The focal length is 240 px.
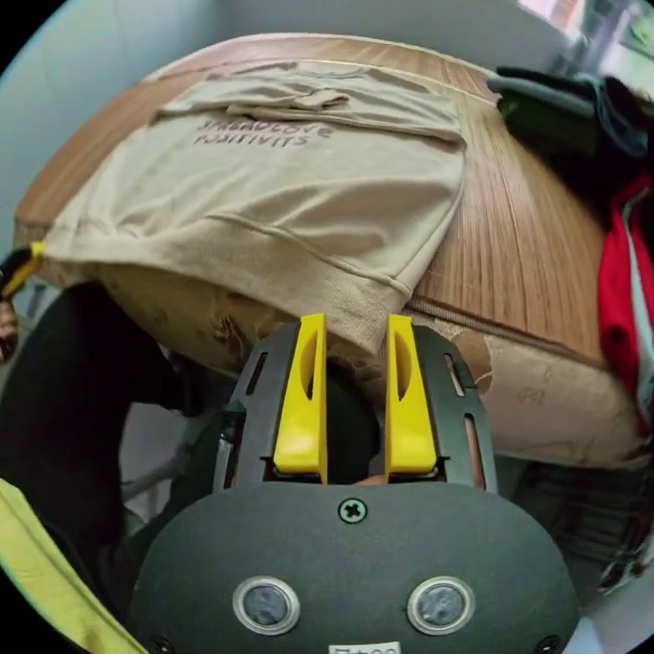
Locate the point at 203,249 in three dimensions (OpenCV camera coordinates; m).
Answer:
(-0.119, -0.073, 0.213)

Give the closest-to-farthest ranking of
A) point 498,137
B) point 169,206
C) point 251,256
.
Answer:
1. point 251,256
2. point 169,206
3. point 498,137

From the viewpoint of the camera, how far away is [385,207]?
24.9 cm

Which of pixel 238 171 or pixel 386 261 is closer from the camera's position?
pixel 386 261

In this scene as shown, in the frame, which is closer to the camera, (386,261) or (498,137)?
(386,261)

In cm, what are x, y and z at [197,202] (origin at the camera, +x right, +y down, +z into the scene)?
(-18.1, -16.7, 28.4)

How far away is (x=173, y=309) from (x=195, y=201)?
0.487 feet

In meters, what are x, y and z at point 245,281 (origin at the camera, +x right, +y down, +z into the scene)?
(-0.077, -0.042, 0.223)

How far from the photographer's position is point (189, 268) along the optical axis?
21.2 centimetres

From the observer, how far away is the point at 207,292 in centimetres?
25.3

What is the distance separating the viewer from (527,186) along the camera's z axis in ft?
1.071

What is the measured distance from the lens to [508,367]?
220mm

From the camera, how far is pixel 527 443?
0.850 feet

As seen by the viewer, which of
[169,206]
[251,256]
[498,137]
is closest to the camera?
[251,256]

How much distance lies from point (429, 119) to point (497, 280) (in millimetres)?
401

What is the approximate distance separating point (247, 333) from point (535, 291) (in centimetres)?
36.9

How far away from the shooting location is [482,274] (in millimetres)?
254

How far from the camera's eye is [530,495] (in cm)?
56.9

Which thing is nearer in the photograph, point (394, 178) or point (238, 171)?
point (394, 178)

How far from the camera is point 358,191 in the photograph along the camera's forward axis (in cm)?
23.2

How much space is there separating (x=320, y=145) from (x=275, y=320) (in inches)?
11.79

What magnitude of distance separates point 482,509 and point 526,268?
345mm

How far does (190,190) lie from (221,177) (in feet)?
0.162
